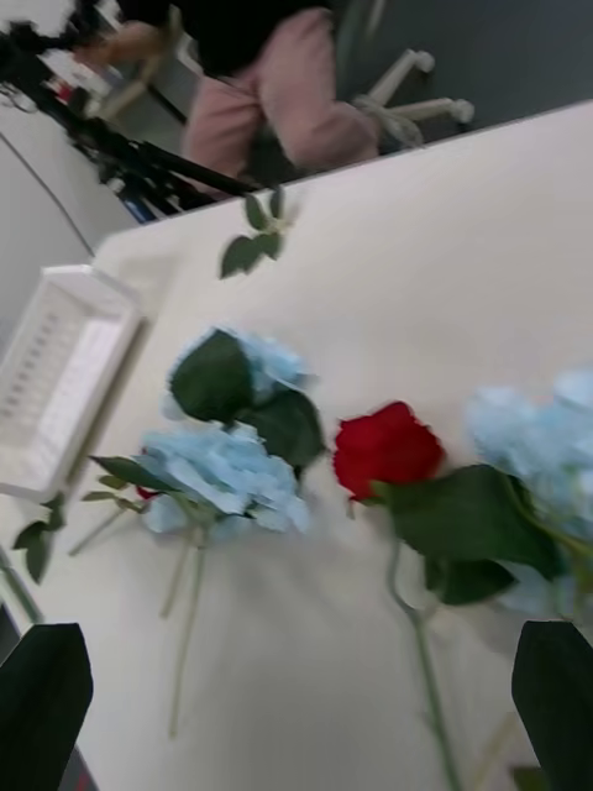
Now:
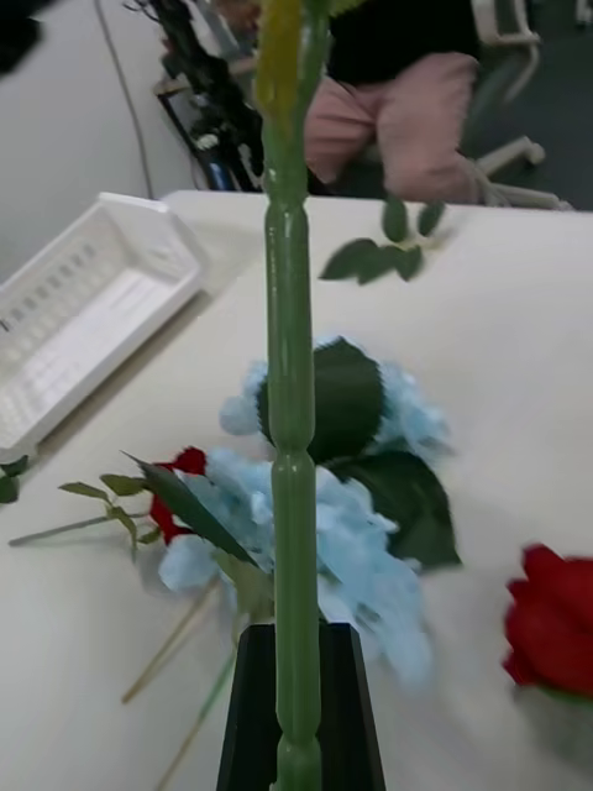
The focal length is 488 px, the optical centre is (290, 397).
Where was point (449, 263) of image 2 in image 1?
[298, 235]
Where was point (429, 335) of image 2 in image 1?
[293, 298]
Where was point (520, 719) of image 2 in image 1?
[369, 528]
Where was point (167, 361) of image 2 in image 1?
[135, 383]
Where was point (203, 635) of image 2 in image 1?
[198, 558]
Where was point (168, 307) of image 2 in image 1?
[121, 341]
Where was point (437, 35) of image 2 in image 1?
[280, 3]
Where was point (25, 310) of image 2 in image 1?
[22, 383]
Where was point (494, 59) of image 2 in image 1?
[342, 0]
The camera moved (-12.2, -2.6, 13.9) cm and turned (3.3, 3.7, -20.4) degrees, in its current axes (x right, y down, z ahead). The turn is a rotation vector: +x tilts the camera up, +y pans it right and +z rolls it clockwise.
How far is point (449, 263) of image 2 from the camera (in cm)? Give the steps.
Match in image 1: (298, 235)
Lens distortion: small
Corrected for the turn = (298, 235) rotated by (-3.3, -3.7, 20.4) degrees = (317, 273)
Shift in x = 317 - 449 = -132 px
Pixels from centre = 317 - 290 = 27 px
Depth = (focal length × move right - pixels from centre × move ahead) / shift = (488 × (-12.2) - 27 × 13.9) / (-132) = (-5953.6 - 375.3) / (-132) = -6328.9 / (-132) = 47.9 cm
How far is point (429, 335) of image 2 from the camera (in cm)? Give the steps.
Match in image 1: (293, 298)
Lens distortion: small
Corrected for the turn = (293, 298) rotated by (-3.3, -3.7, 20.4) degrees = (291, 328)
Shift in x = 291 - 429 = -138 px
Pixels from centre = 291 - 290 = 1 px
Depth = (focal length × move right - pixels from centre × move ahead) / shift = (488 × (-12.2) - 1 × 13.9) / (-138) = (-5953.6 - 13.9) / (-138) = -5967.5 / (-138) = 43.2 cm
